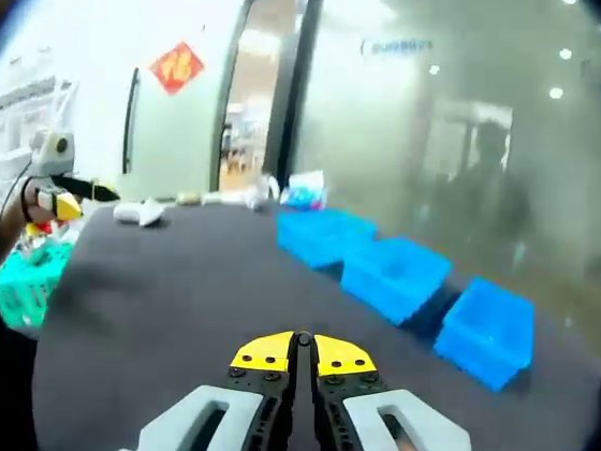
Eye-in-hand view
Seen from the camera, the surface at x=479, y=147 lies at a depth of 34.9 centimeters.
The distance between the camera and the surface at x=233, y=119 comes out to 152.3 centimeters.
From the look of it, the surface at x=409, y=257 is 37.3 centimeters from the camera.
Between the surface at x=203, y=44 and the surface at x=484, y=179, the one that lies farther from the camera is the surface at x=203, y=44.
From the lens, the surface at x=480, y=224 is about 37.0 centimeters away.
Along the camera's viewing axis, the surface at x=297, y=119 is 82.0 centimeters out.
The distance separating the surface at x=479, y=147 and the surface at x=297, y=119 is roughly 65.7 centimeters.
